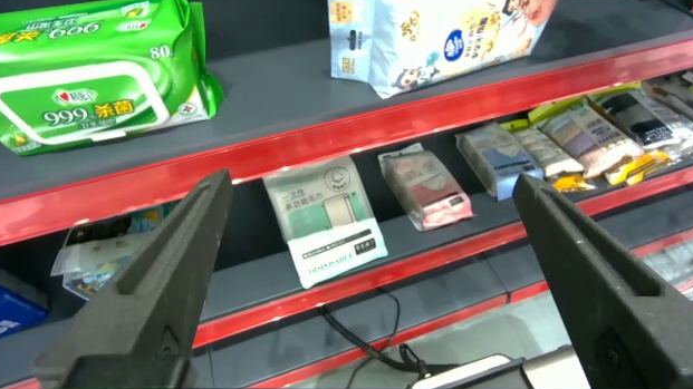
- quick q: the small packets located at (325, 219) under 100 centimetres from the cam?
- yes
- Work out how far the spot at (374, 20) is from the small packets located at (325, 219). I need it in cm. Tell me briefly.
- Roughly 42.3 centimetres.
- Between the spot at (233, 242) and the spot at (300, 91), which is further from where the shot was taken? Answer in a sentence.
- It would be the spot at (233, 242).
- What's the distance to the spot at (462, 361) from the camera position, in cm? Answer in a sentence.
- Its depth is about 110.9 centimetres.
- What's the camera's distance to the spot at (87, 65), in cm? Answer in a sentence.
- That's 28.9 centimetres.
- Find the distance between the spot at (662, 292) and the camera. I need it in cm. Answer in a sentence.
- The camera is 7.9 centimetres from the spot at (662, 292).
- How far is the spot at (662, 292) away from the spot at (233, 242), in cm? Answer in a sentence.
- I get 76.2 centimetres.
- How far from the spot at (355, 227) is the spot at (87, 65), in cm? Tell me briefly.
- Around 51.4 centimetres, point to point.
